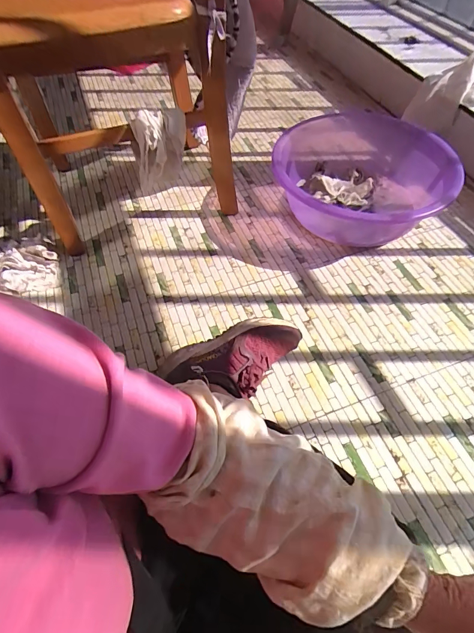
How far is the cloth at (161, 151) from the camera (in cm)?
71.1
